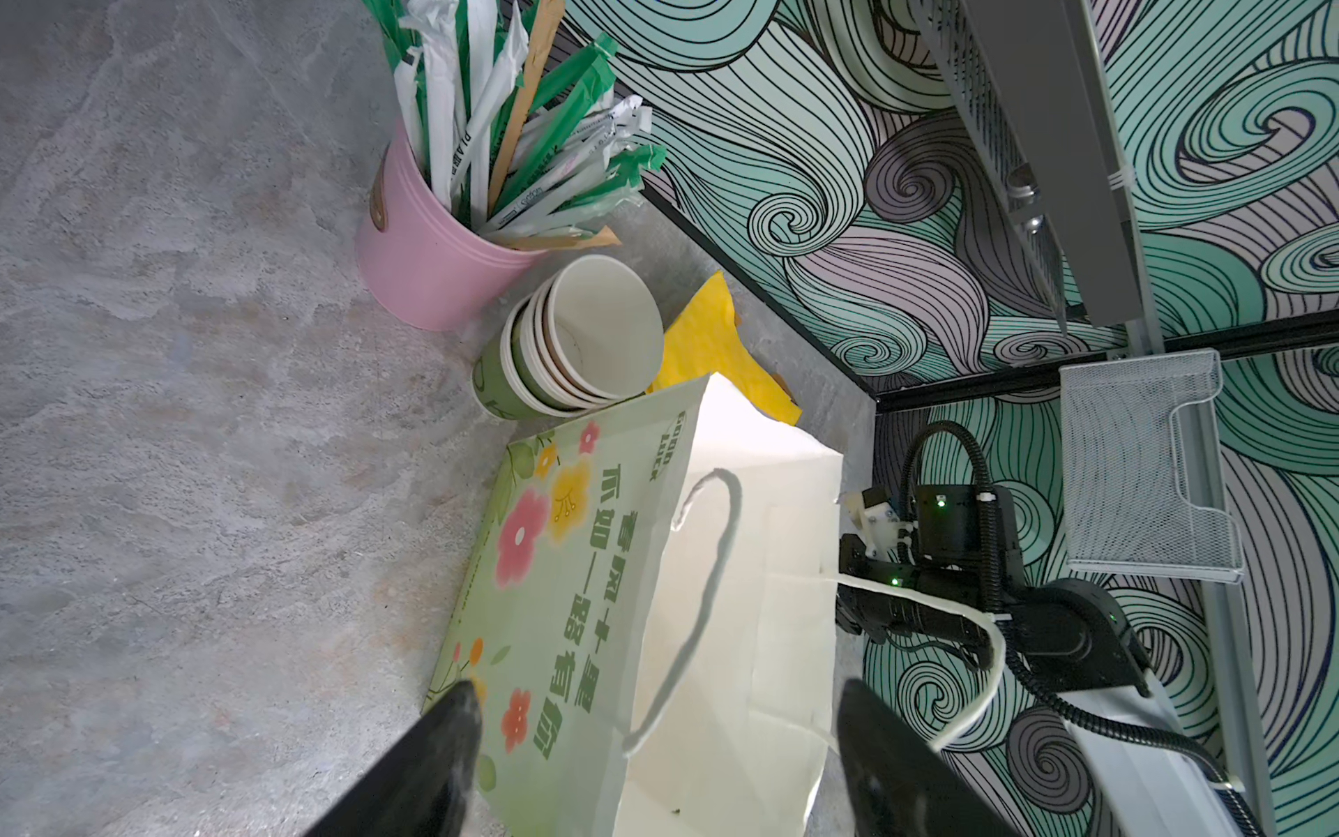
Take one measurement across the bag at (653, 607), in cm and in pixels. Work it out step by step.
Physical size ≈ 26.8 cm
Opposite edges: (458, 600), (833, 614)
Size in pixels = √((833 − 458)² + (614 − 600)²) = 375 px
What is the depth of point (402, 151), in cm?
25.3
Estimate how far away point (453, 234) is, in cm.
27.0
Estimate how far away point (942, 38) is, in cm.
29.0
